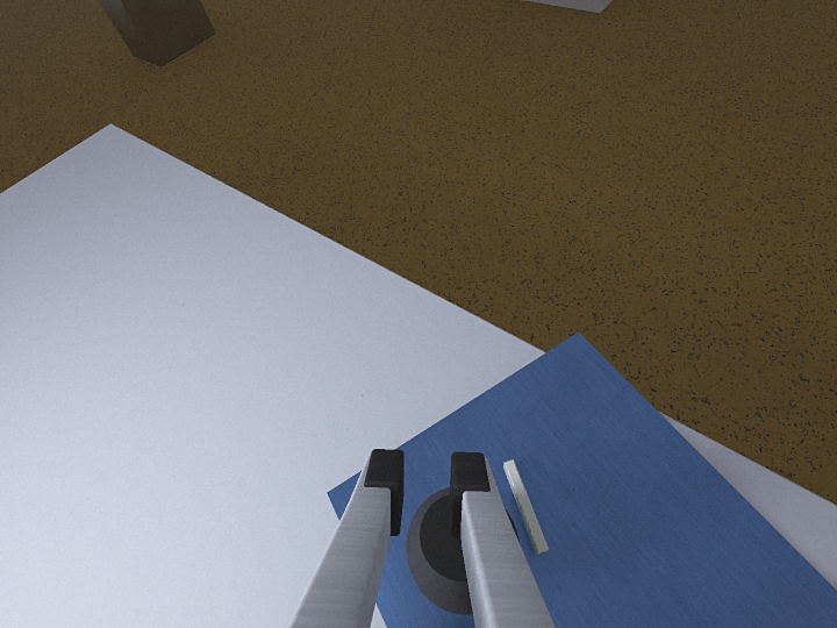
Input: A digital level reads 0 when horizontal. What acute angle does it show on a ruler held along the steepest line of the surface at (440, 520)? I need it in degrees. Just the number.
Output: 0
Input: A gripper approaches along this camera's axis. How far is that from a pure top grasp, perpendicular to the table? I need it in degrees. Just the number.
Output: 34
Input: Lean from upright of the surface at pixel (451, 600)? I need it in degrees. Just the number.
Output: 26
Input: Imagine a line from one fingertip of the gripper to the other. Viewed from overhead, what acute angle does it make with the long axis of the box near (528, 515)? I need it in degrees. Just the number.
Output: 73
